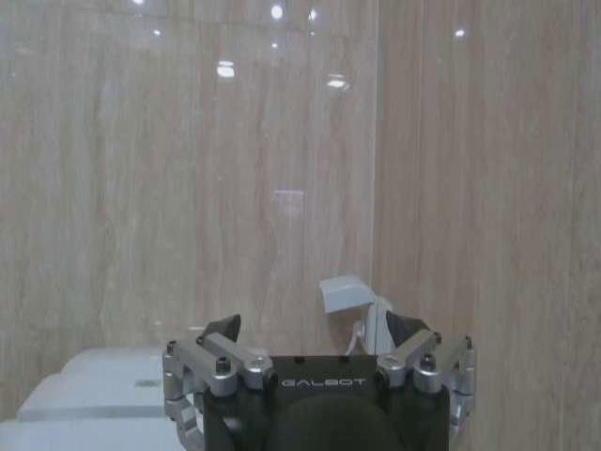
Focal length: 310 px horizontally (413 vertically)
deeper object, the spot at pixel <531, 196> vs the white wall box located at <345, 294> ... white wall box located at <345, 294>
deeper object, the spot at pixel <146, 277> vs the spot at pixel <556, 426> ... spot at pixel <146, 277>
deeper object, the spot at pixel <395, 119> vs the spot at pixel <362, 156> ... spot at pixel <362, 156>
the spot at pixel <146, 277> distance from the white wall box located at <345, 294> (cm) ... 47.3
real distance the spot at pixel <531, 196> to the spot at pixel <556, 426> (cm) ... 15.2
